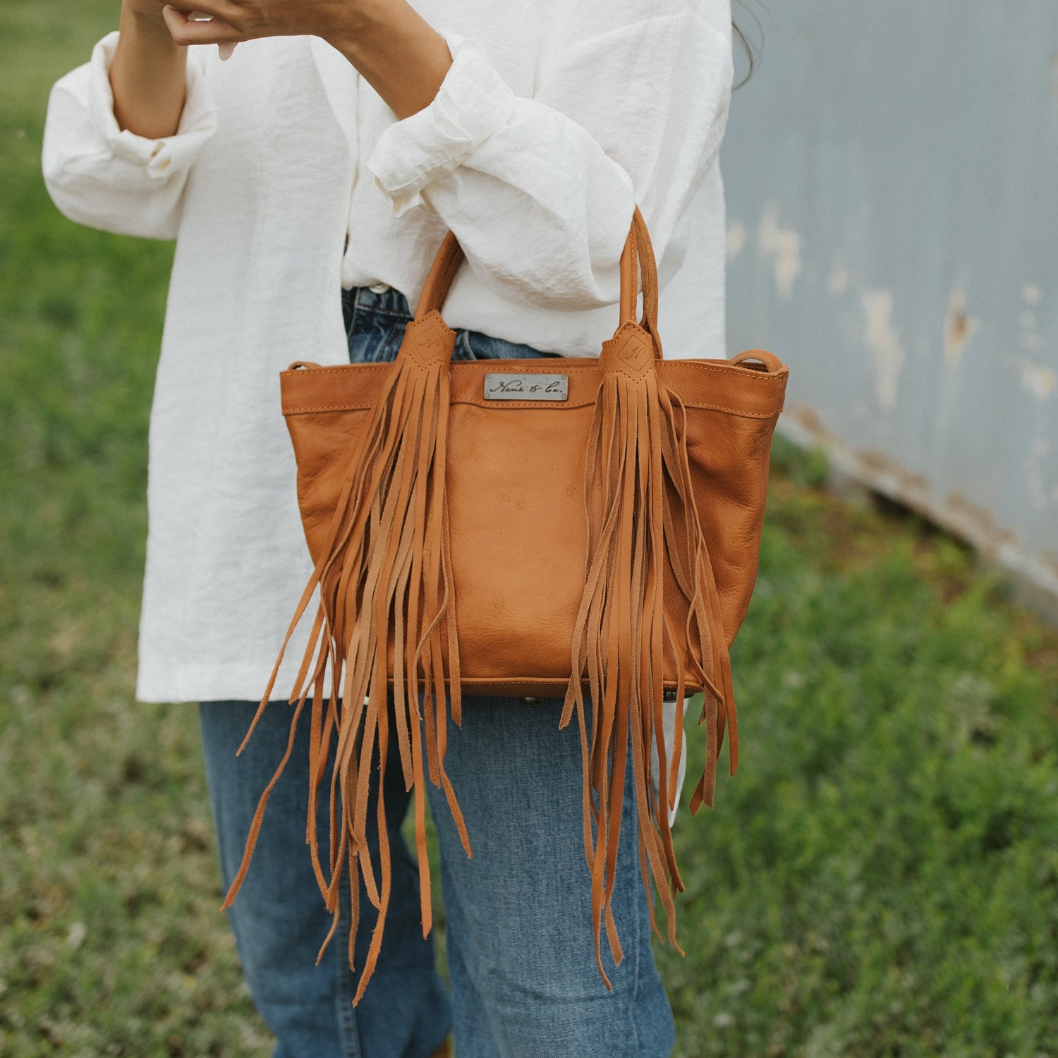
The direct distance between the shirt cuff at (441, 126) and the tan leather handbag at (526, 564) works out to 0.3 metres.
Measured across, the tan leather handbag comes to 0.3 metres.
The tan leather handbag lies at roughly 1.2 metres from the camera.
